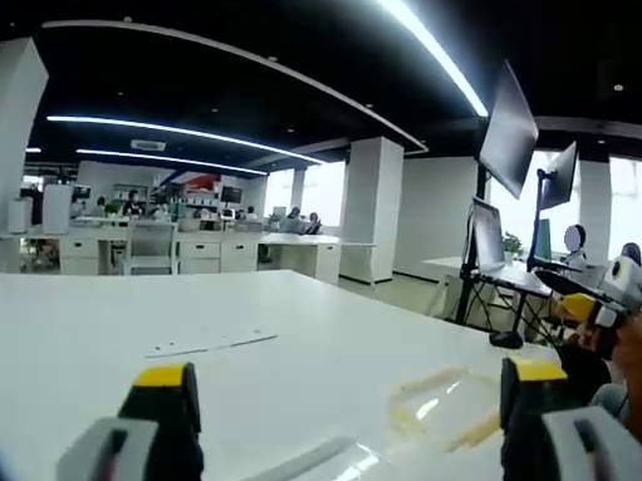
Looking through the camera, the point at (338, 423) is about 11.5 in away.
The estimated depth of the point at (137, 361) from the camera is 13.7 in.
Of the point at (371, 131) and the point at (156, 279), the more distant from the viewpoint is the point at (371, 131).
The picture puts the point at (138, 304) at a depth of 23.3 in.
The z-distance from the camera to the point at (201, 353) is 17.1 in.
The depth at the point at (427, 155) is 195.8 in.
A string stretched from the point at (371, 131) to the point at (138, 304) would measure 183.0 in.
Between the point at (137, 361) and the point at (338, 423), the distance is 14.0 in.
